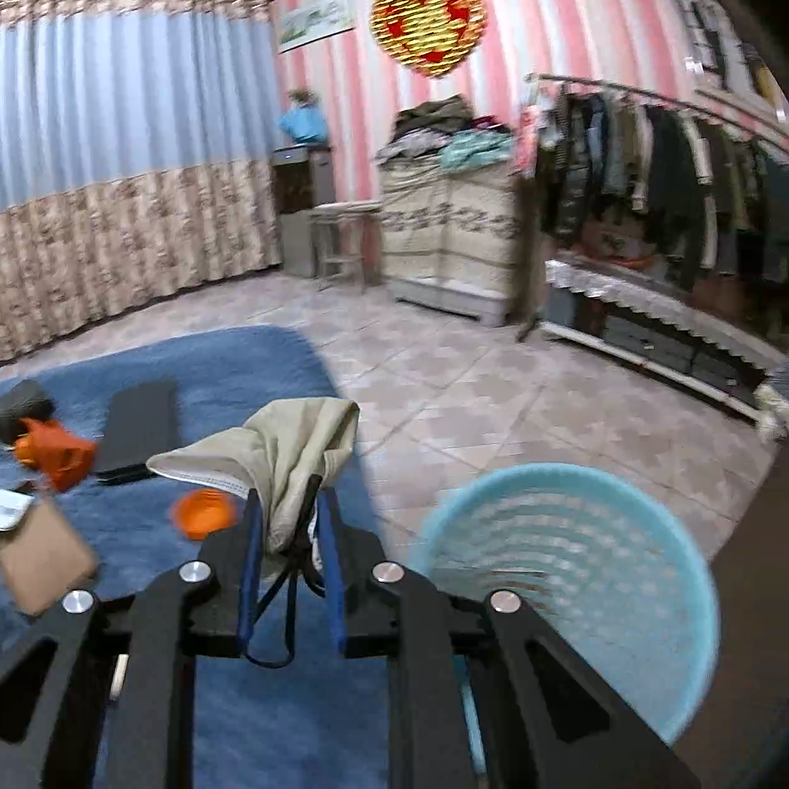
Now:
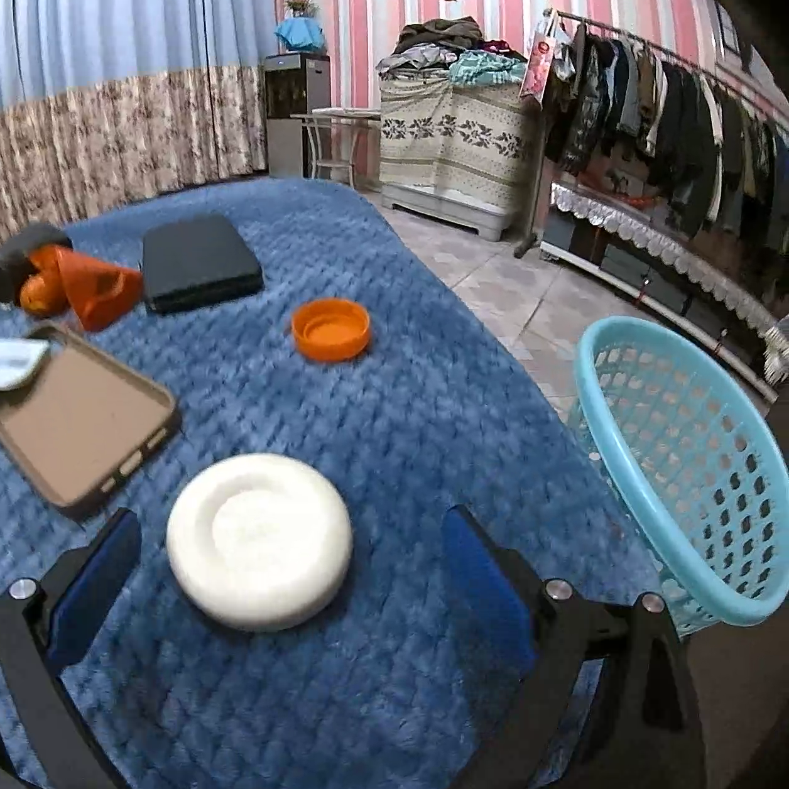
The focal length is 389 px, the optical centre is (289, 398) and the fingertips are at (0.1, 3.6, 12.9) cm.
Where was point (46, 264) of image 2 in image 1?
[30, 431]
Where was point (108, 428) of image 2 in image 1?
[59, 568]
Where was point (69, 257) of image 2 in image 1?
[43, 433]
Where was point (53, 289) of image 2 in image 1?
[34, 454]
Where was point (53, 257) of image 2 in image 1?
[32, 432]
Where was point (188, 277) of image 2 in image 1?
[126, 456]
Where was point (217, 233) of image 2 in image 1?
[155, 412]
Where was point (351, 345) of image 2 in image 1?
[219, 527]
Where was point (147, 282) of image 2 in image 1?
[98, 457]
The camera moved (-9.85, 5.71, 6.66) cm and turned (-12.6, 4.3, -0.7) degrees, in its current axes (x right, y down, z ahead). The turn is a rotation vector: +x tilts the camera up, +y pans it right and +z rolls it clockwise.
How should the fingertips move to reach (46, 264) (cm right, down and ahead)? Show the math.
Same point in image 1: (30, 431)
Lens distortion: too large to triangulate
Estimated depth ≈ 24.1 cm
Right of the camera ≈ -18.6 cm
Down from the camera ≈ -10.2 cm
From the fingertips = (right, down, depth) − fingertips = (-18.6, -10.2, 24.1) − (0.1, 3.6, 12.9) = (-18.7, -13.8, 11.2) cm
If I closed now, would that point be between the fingertips? no
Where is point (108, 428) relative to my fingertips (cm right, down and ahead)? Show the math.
Same point in image 1: (59, 568)
Lens distortion: too large to triangulate
Estimated depth ≈ 16.3 cm
Right of the camera ≈ -8.2 cm
Down from the camera ≈ 1.4 cm
From the fingertips = (right, down, depth) − fingertips = (-8.2, 1.4, 16.3) − (0.1, 3.6, 12.9) = (-8.3, -2.2, 3.4) cm
If I closed now, would that point be between the fingertips? no
